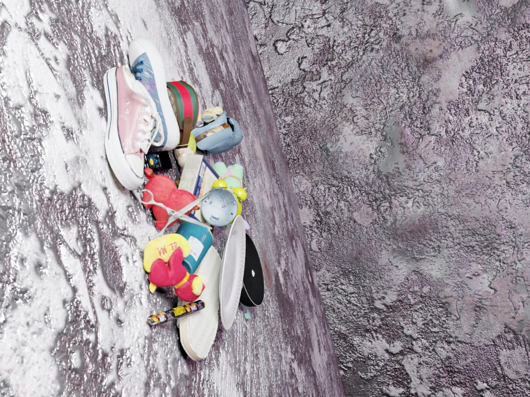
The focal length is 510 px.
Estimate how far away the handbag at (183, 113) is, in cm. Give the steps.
Edge pixels: (176, 81), (186, 147)
Real span across the line of sight ~ 14.0 cm
Apparent span = sqrt((186 - 176)**2 + (147 - 81)**2) = 67 px
Depth = focal length * real span / apparent span = 510 * 14.0 / 67 = 106.6 cm
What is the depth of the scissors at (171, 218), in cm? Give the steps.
Edge pixels: (139, 198), (204, 198)
Real span across the line of sight ~ 11.9 cm
Apparent span = 204 - 139 = 65 px
Depth = focal length * real span / apparent span = 510 * 11.9 / 65 = 93.4 cm
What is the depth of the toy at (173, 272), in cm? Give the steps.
Edge pixels: (180, 234), (180, 299)
Real span across the line of sight ~ 11.4 cm
Apparent span = 299 - 234 = 65 px
Depth = focal length * real span / apparent span = 510 * 11.4 / 65 = 89.4 cm
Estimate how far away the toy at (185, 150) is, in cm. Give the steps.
Edge pixels: (195, 140), (176, 160)
Real span across the line of sight ~ 6.4 cm
Apparent span = sqrt((195 - 176)**2 + (160 - 140)**2) = 28 px
Depth = focal length * real span / apparent span = 510 * 6.4 / 28 = 116.6 cm
